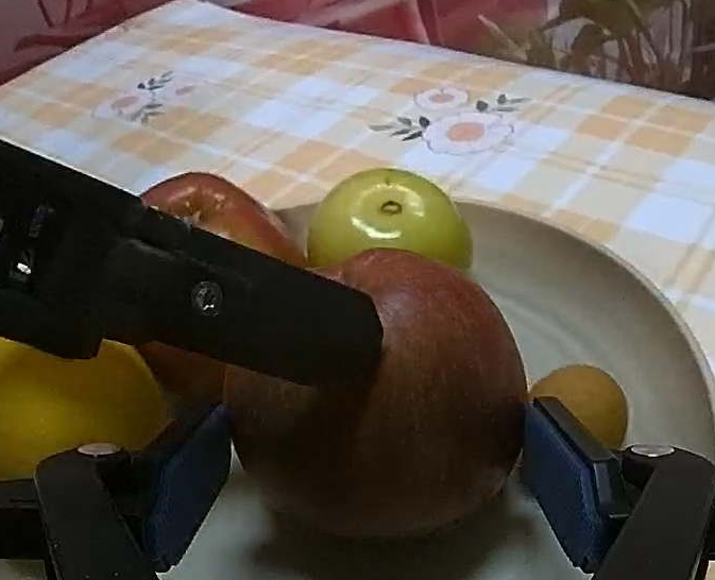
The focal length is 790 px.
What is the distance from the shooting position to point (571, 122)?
33.4 centimetres

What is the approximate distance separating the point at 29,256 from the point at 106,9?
627mm

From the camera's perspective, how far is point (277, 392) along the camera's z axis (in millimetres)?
135

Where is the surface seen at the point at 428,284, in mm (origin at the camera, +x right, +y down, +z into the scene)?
(12, -1, 139)

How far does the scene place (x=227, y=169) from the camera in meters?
0.352

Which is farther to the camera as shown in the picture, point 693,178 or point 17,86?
point 17,86

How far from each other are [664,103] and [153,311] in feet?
1.001

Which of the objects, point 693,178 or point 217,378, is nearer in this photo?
point 217,378

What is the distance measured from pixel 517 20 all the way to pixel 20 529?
0.729 meters

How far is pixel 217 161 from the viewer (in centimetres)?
35.9

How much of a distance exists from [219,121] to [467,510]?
29.6 cm

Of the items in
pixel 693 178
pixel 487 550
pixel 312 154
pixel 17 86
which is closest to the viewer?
pixel 487 550

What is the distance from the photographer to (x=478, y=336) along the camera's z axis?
0.452 feet

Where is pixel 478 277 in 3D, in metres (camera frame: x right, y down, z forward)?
(0.036, -0.004, 0.238)

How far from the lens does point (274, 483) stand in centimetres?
14.1

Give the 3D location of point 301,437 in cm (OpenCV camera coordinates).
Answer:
(-1.0, 2.5, 13.4)

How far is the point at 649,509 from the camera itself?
0.270ft

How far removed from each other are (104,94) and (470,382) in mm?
394

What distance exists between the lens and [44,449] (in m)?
0.170

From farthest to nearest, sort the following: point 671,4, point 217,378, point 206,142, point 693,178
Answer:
point 671,4, point 206,142, point 693,178, point 217,378

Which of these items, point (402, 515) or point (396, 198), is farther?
point (396, 198)

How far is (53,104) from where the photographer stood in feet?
1.520

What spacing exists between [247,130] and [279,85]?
0.051 meters
